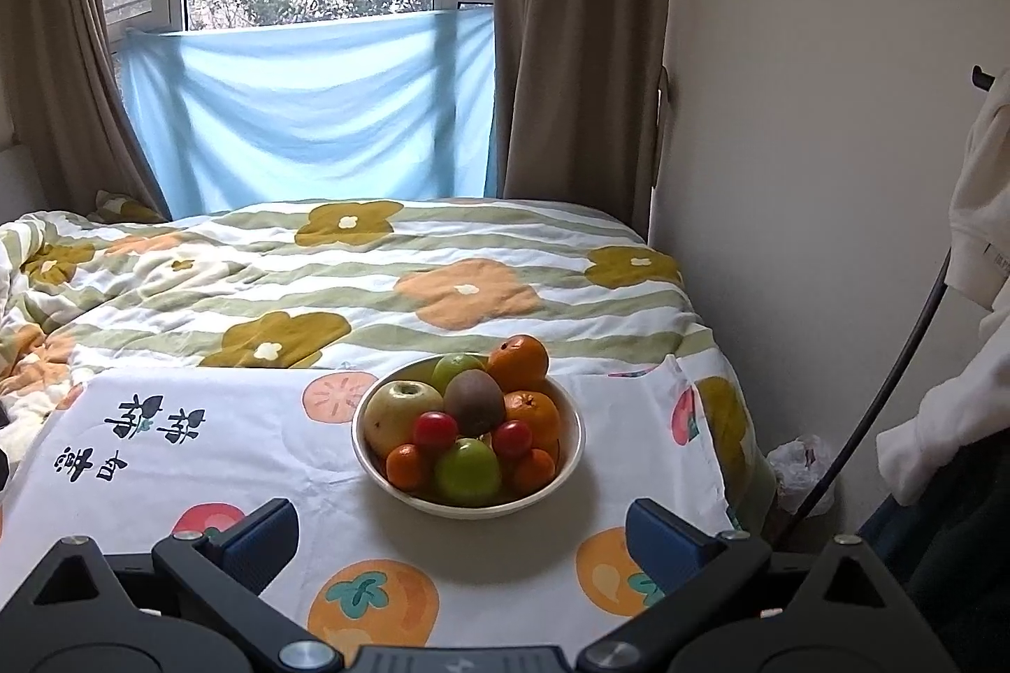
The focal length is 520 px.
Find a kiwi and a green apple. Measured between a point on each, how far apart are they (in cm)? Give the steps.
Kiwi: at (472, 400), depth ~ 41.9 cm
Green apple: at (468, 473), depth ~ 38.4 cm
Gap in the image plane ~ 5.3 cm
Depth gap = 41.9 - 38.4 = 3.5 cm
Total distance = sqrt(gap in the image plane**2 + depth gap**2) = sqrt(5.3**2 + 3.5**2) = 6.4 cm
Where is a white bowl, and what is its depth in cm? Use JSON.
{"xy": [573, 435], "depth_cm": 44.6}
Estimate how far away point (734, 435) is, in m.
0.725
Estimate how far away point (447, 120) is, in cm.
157.2
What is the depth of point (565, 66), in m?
1.290
